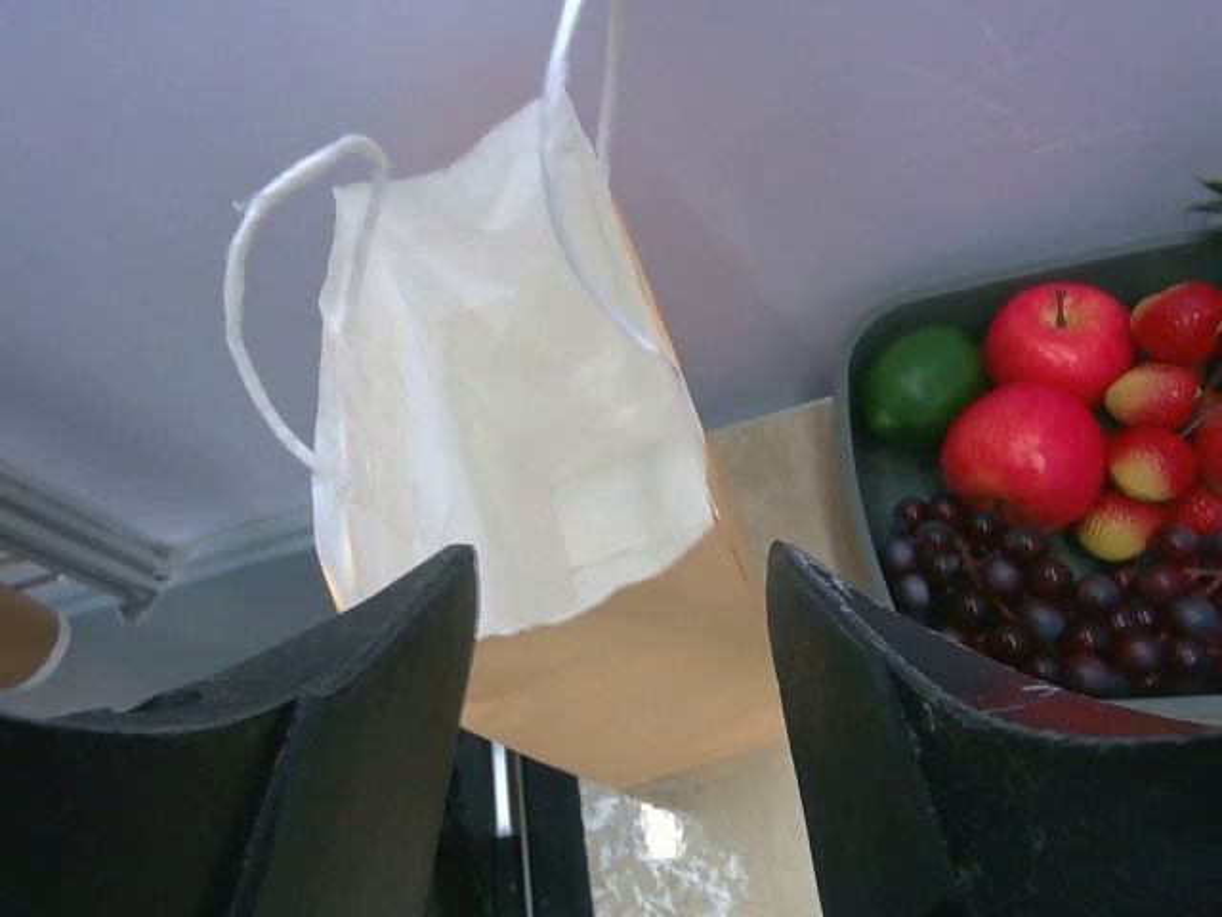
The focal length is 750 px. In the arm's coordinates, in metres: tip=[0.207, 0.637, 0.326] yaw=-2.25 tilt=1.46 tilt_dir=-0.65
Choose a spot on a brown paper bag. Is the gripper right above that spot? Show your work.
Brown paper bag: pixel (642, 591)
Going straight down, the gripper lands at: (780, 806)
Gap right in the image ≈ -0.008 m
Gap up in the image ≈ 0.017 m
Image right, in the arm's axes = (cos(yaw), sin(yaw)) = (cos(-2.25), sin(-2.25)) = (-0.628, -0.778)
Image up, in the arm's axes = (-sin(yaw), cos(yaw)) = (0.778, -0.628)
Move = gap right * image right + gap up * image up = -0.008 * (-0.628, -0.778) + 0.017 * (0.778, -0.628) = (0.018, -0.004) m
Target = tip + move = (0.207, 0.637) + (0.018, -0.004) = (0.225, 0.633) m
Length of the move = sqrt(0.018^2 + (-0.004)^2) = 0.018 m
Lined up (within 0.02 m)? 0.018 < 0.02, so yes
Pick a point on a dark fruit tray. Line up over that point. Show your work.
Dark fruit tray: pixel (881, 476)
Going straight down, the gripper lands at: (780, 806)
Gap right in the image ≈ 0.082 m
Gap up in the image ≈ 0.177 m
Image right, in the arm's axes = (cos(yaw), sin(yaw)) = (cos(-2.25), sin(-2.25)) = (-0.628, -0.778)
Image up, in the arm's axes = (-sin(yaw), cos(yaw)) = (0.778, -0.628)
Move = gap right * image right + gap up * image up = 0.082 * (-0.628, -0.778) + 0.177 * (0.778, -0.628) = (0.086, -0.175) m
Target = tip + move = (0.207, 0.637) + (0.086, -0.175) = (0.293, 0.462) m
Length of the move = sqrt(0.086^2 + (-0.175)^2) = 0.195 m
Lined up before the move (within 0.02 m)? 0.195 >= 0.02, so no
